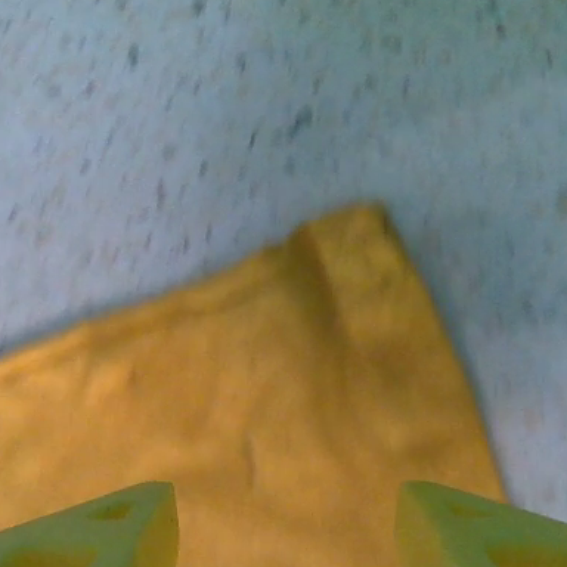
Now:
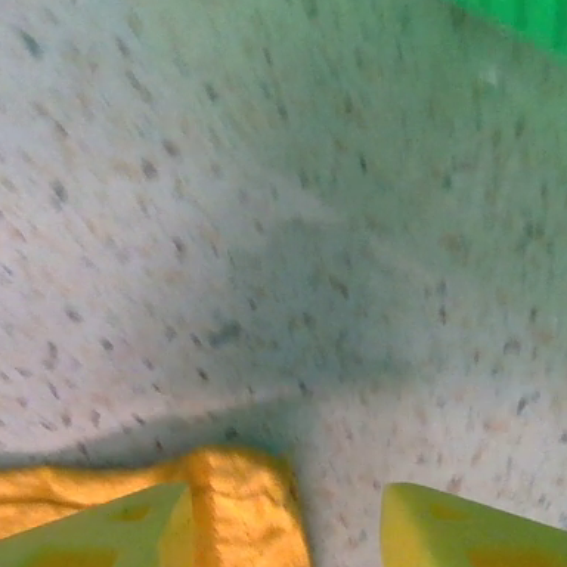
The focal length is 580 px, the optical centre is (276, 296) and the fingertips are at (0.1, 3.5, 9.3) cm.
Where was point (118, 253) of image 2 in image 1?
[193, 86]
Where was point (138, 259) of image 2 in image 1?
[210, 85]
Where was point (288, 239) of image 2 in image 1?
[333, 17]
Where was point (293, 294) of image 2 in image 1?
[350, 65]
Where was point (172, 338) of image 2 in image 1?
[254, 144]
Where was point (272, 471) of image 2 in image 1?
[366, 214]
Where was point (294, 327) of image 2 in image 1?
[359, 93]
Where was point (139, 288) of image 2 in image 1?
[217, 110]
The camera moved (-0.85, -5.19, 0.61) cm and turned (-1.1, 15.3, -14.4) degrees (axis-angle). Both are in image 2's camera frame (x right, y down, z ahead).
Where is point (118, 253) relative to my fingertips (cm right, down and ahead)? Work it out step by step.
Match in image 1: (193, 86)
Lens distortion: small
With the camera's turn undone = (193, 86) rotated by (1.1, -15.3, 14.4) degrees = (88, 24)
Parallax in y = 24 - 253 = -229 px
Pixels from centre = 24 - 296 = -272 px
Depth = (focal length · move down - pixels from centre · move ahead) / parallax = (580 · (-5.19) - (-272) · 0.61) / (-229) = (-3010.2 - (-165.92)) / (-229) = -2844.28 / (-229) = 12.4 cm
Right of the camera = (x - centre x) · depth / focal length = (118 - 276) · 12.4 / 580 = -3.4 cm
Down from the camera = (y - centre y) · depth / focal length = (253 - 296) · 12.4 / 580 = -0.9 cm
From the fingertips = (right, down, depth) - fingertips = (-3.4, -0.9, 12.4) - (0.1, 3.5, 9.3) = (-3.5, -4.4, 3.1) cm
Would the fingertips close on that exact spot? no
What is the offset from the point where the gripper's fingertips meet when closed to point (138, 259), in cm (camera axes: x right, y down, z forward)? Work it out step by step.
Match in image 1: (210, 85)
Lens distortion: small
With the camera's turn undone = (210, 85) rotated by (1.1, -15.3, 14.4) degrees = (107, 29)
Parallax in y = 29 - 259 = -230 px
Pixels from centre = 29 - 296 = -267 px
Depth = (focal length · move down - pixels from centre · move ahead) / parallax = (580 · (-5.19) - (-267) · 0.61) / (-230) = (-3010.2 - (-162.87)) / (-230) = -2847.33 / (-230) = 12.4 cm
Right of the camera = (x - centre x) · depth / focal length = (138 - 276) · 12.4 / 580 = -3.0 cm
Down from the camera = (y - centre y) · depth / focal length = (259 - 296) · 12.4 / 580 = -0.8 cm
From the fingertips = (right, down, depth) - fingertips = (-3.0, -0.8, 12.4) - (0.1, 3.5, 9.3) = (-3.1, -4.3, 3.1) cm
Would the fingertips close on that exact spot? no
